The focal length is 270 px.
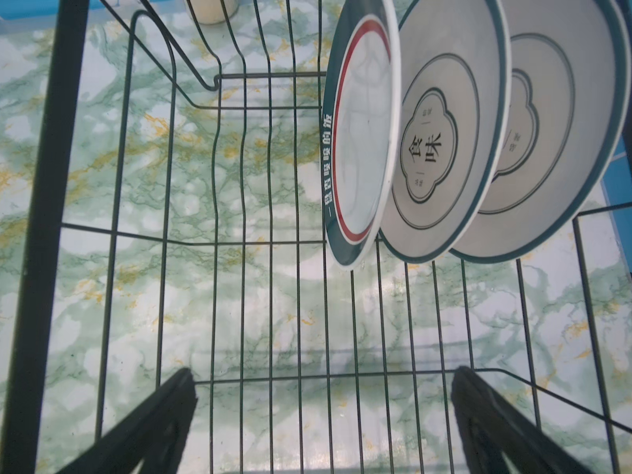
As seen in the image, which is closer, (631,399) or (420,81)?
(420,81)

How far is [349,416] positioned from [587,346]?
0.249m

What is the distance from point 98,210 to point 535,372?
47.6 cm

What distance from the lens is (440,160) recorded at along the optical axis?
0.583ft

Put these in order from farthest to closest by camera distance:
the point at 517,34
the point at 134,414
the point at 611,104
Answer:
the point at 517,34
the point at 611,104
the point at 134,414

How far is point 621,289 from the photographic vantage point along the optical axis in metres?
0.278

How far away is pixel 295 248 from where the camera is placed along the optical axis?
0.912ft

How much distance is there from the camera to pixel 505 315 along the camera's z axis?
0.271 metres

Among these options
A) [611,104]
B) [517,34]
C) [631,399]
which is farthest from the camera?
[631,399]

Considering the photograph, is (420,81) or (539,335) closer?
(420,81)

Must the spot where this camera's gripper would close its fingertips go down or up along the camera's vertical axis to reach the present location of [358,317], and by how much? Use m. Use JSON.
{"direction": "down", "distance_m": 0.026}

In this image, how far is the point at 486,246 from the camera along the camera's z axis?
0.191 metres

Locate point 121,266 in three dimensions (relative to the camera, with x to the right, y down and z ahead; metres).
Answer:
(-0.202, 0.028, 0.276)

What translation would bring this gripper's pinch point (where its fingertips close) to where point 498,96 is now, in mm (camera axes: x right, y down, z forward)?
(84, -110, 26)

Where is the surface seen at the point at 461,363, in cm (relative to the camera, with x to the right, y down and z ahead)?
(14.4, 11.7, 26.4)

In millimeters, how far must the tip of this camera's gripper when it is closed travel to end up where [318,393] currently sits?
187

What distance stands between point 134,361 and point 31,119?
0.917ft

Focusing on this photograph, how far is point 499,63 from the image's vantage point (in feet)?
0.393

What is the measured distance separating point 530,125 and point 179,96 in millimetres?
336

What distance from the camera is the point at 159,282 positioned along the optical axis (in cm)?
27.4

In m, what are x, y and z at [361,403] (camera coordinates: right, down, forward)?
(0.045, 0.150, 0.258)

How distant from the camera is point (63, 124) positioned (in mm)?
141

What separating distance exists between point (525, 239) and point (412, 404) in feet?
0.594

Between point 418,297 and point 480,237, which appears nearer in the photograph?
point 480,237

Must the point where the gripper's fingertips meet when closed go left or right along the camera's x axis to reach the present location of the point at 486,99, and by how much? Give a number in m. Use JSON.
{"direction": "right", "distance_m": 0.085}

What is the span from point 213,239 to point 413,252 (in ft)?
0.650

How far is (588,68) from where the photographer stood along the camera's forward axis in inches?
5.22
